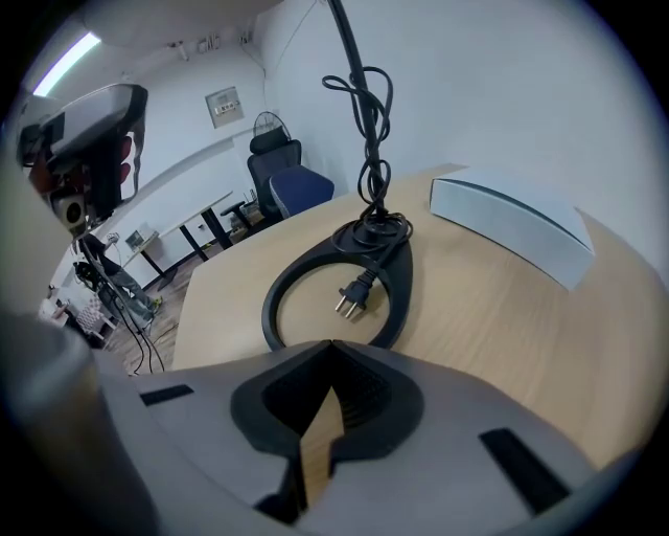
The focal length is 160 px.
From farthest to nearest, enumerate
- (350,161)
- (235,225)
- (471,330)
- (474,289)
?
(235,225), (350,161), (474,289), (471,330)

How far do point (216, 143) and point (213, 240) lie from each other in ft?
4.917

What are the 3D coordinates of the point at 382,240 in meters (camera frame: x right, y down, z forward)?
(0.054, -0.028, 0.175)

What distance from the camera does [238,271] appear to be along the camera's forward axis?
23.5 centimetres

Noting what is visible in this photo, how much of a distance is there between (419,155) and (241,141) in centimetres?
246.4

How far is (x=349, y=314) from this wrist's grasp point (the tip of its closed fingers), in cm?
3.9

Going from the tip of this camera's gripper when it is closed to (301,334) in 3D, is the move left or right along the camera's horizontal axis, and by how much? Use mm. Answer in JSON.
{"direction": "left", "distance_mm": 23}

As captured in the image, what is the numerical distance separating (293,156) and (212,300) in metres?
1.241

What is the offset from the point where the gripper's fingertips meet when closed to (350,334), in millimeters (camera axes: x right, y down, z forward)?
(20, 6, 21)

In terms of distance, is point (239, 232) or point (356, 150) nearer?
point (356, 150)

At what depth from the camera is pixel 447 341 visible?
10.2cm

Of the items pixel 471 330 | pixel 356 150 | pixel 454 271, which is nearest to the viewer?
pixel 471 330

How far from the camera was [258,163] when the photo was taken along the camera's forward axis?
110.1cm

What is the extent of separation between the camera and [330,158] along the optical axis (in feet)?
4.407

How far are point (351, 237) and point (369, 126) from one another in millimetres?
123

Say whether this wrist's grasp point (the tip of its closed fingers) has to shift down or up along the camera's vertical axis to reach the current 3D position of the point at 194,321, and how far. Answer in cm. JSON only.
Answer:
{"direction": "down", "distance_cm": 2.6}

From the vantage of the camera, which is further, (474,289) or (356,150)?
(356,150)

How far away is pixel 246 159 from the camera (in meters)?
1.948

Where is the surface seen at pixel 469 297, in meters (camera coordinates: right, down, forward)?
(0.128, 0.031, 0.123)

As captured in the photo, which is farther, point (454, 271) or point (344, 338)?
point (454, 271)

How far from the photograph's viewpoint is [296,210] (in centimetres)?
68.6

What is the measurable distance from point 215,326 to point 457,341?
0.250 meters

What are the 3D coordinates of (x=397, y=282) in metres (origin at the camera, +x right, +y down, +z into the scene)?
(0.058, 0.016, 0.141)

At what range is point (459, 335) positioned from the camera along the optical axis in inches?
4.03

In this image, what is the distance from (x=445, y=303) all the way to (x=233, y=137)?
2.902 meters

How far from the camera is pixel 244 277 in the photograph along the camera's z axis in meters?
0.219

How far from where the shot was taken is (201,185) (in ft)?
5.865
